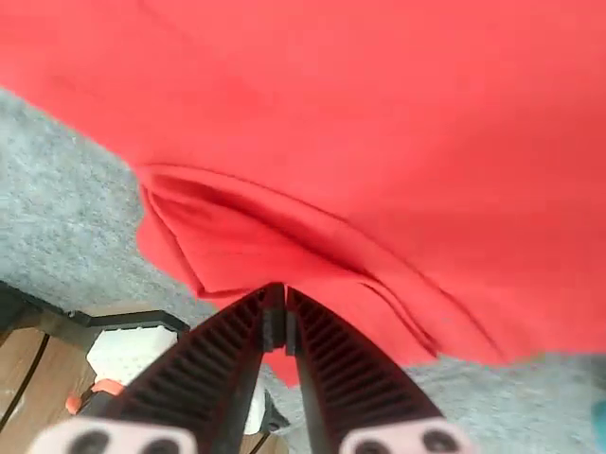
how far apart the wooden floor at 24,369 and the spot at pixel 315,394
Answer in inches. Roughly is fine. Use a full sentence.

The wooden floor at 24,369 and the spot at pixel 315,394 are 10 inches apart.

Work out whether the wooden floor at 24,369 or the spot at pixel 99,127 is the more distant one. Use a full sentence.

Between the wooden floor at 24,369 and the spot at pixel 99,127, the object deeper in the scene is the wooden floor at 24,369.

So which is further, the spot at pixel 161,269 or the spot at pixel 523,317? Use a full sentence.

As for the spot at pixel 161,269 and the spot at pixel 523,317, the farther away is the spot at pixel 161,269.

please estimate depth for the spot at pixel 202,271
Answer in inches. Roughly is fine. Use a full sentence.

The camera's distance to the spot at pixel 202,271 comes out to 7 inches.

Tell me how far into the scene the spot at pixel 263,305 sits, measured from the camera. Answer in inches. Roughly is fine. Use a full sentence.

By my estimate, the spot at pixel 263,305 is 5 inches from the camera.

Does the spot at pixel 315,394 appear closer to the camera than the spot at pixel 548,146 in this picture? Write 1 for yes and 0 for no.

1

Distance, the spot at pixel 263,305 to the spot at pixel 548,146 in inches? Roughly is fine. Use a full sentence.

The actual distance between the spot at pixel 263,305 and the spot at pixel 548,146 is close to 3 inches.

